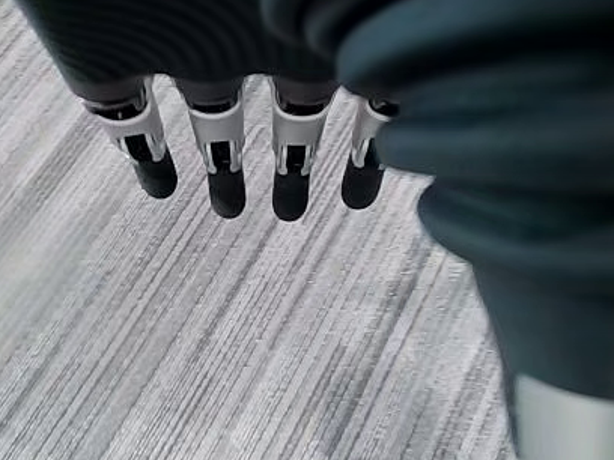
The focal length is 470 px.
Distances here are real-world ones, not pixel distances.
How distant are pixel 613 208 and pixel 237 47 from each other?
0.175ft

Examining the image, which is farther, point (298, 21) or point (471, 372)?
point (471, 372)

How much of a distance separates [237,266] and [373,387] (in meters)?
0.18

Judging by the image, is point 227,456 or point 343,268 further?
point 343,268

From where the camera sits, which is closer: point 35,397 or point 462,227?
point 462,227

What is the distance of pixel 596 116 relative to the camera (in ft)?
0.15

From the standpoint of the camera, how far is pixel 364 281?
1.579 ft

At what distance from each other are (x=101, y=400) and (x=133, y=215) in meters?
0.19

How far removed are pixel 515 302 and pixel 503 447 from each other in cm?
45.0

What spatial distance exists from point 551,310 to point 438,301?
0.44 metres

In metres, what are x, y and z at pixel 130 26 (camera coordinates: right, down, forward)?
(-0.026, -0.030, 0.069)

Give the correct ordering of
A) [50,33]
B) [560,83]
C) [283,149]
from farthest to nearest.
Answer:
[283,149] → [50,33] → [560,83]

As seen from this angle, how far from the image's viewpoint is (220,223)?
1.601 ft

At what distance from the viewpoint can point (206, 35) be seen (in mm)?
70

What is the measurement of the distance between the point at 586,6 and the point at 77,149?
531 millimetres

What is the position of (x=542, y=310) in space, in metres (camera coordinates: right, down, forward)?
(0.030, 0.011, 0.063)

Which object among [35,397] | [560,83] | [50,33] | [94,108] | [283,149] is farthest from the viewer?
[35,397]

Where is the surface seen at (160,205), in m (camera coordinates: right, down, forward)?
(-0.156, -0.026, 0.487)

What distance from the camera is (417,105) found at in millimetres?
59

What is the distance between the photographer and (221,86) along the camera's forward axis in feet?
0.31

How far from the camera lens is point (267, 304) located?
46.4cm

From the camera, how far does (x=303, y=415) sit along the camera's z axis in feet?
1.43

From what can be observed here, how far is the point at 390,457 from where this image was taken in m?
0.43
